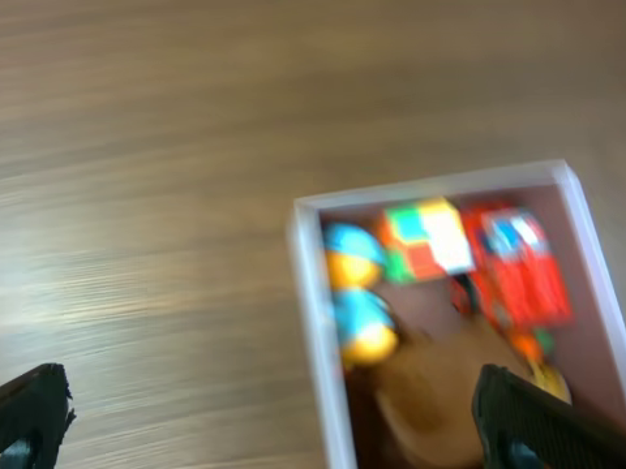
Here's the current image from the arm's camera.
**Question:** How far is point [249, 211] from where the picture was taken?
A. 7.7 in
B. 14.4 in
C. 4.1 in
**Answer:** B.

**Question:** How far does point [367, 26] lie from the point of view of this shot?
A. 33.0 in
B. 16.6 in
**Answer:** B.

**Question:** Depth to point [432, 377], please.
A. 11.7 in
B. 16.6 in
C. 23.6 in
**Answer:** A.

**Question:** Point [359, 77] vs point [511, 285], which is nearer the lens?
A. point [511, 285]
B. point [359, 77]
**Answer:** A.

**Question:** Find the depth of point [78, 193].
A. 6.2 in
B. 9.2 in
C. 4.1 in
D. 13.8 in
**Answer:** D.

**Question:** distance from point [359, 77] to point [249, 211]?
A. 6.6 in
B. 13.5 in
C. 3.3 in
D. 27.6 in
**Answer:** A.

